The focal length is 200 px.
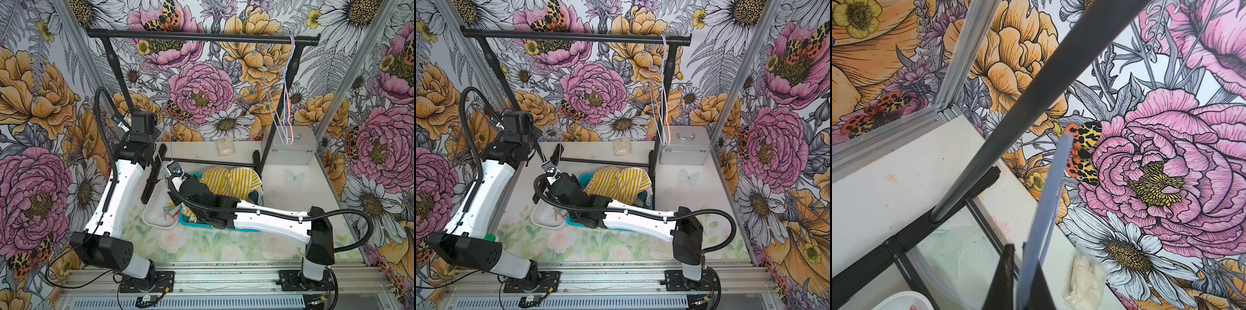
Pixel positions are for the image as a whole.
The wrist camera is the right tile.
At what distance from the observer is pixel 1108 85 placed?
0.371 meters

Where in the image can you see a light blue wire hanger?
(1049, 193)

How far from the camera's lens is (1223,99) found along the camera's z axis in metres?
0.312

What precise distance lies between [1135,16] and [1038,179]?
1.625ft

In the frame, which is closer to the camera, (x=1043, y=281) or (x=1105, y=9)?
(x=1043, y=281)

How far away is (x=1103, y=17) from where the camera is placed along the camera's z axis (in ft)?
0.322

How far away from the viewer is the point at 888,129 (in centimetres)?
44.6

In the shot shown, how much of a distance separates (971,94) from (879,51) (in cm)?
25.3

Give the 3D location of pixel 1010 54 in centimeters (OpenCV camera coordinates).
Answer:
(-6.7, -21.1, 42.4)

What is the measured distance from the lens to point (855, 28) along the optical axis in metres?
0.238

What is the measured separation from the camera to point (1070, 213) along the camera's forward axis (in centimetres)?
57.9

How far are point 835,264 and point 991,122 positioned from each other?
40.6 cm

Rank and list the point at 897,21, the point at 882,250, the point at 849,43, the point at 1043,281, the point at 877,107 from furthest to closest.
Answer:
the point at 877,107
the point at 882,250
the point at 897,21
the point at 849,43
the point at 1043,281

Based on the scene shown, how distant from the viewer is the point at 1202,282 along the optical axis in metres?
0.483

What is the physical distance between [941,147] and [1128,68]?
44.1 centimetres

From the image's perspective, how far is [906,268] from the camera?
31.9cm

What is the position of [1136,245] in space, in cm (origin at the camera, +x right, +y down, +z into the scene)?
(23.5, 20.7, 52.2)

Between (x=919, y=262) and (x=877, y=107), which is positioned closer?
(x=919, y=262)
